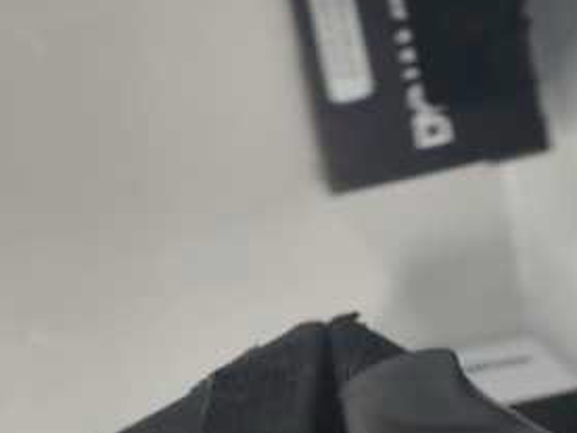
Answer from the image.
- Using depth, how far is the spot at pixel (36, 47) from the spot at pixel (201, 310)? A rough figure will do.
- 0.07 meters
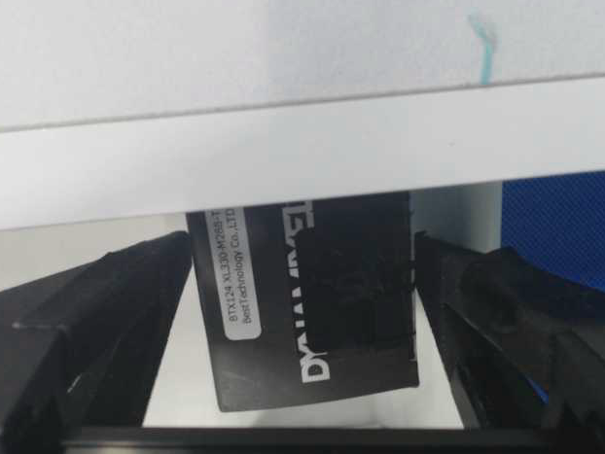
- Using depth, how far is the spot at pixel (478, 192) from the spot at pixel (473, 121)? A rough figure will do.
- 0.07 meters
